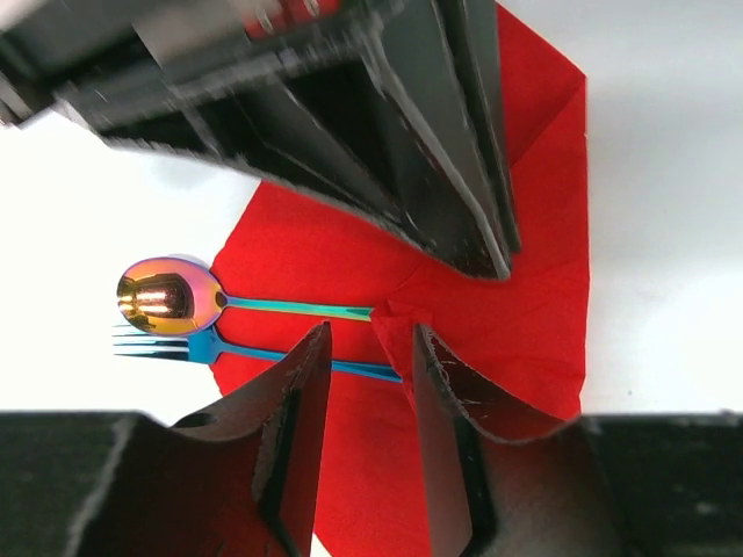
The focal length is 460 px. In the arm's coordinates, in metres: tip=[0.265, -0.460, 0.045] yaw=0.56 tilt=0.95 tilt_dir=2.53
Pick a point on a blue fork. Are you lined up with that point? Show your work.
Blue fork: pixel (174, 344)
Spot straight below the gripper: (405, 326)
Gap right in the image ≈ -0.126 m
Gap up in the image ≈ -0.016 m
Image right, in the arm's axes = (cos(yaw), sin(yaw)) = (cos(0.56), sin(0.56)) = (0.847, 0.531)
Image up, in the arm's axes = (-sin(yaw), cos(yaw)) = (-0.531, 0.847)
Move = gap right × image right + gap up × image up = -0.126 × (0.847, 0.531) + (-0.016) × (-0.531, 0.847) = (-0.098, -0.080) m
Goal = tip + move = (0.265, -0.460) + (-0.098, -0.080) = (0.167, -0.540) m
Distance to move = √((-0.098)² + (-0.080)²) = 0.127 m
Lined up (within 0.02 m)? 0.127 ≥ 0.02, so no
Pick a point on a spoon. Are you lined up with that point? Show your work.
Spoon: pixel (167, 296)
Spot straight below the gripper: (405, 326)
Gap right in the image ≈ -0.112 m
Gap up in the image ≈ 0.010 m
Image right, in the arm's axes = (cos(yaw), sin(yaw)) = (cos(0.56), sin(0.56)) = (0.847, 0.531)
Image up, in the arm's axes = (-sin(yaw), cos(yaw)) = (-0.531, 0.847)
Move = gap right × image right + gap up × image up = -0.112 × (0.847, 0.531) + 0.010 × (-0.531, 0.847) = (-0.100, -0.051) m
Goal = tip + move = (0.265, -0.460) + (-0.100, -0.051) = (0.165, -0.511) m
Distance to move = √((-0.100)² + (-0.051)²) = 0.112 m
Lined up (within 0.02 m)? 0.112 ≥ 0.02, so no
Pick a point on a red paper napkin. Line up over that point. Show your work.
Red paper napkin: pixel (511, 302)
Spot straight below the gripper: (405, 326)
Gap right in the image ≈ 0.039 m
Gap up in the image ≈ 0.010 m
Image right, in the arm's axes = (cos(yaw), sin(yaw)) = (cos(0.56), sin(0.56)) = (0.847, 0.531)
Image up, in the arm's axes = (-sin(yaw), cos(yaw)) = (-0.531, 0.847)
Move = gap right × image right + gap up × image up = 0.039 × (0.847, 0.531) + 0.010 × (-0.531, 0.847) = (0.028, 0.029) m
Goal = tip + move = (0.265, -0.460) + (0.028, 0.029) = (0.293, -0.431) m
Distance to move = √(0.028² + 0.029²) = 0.040 m
Lined up already (within 0.02 m)? 0.040 ≥ 0.02, so no
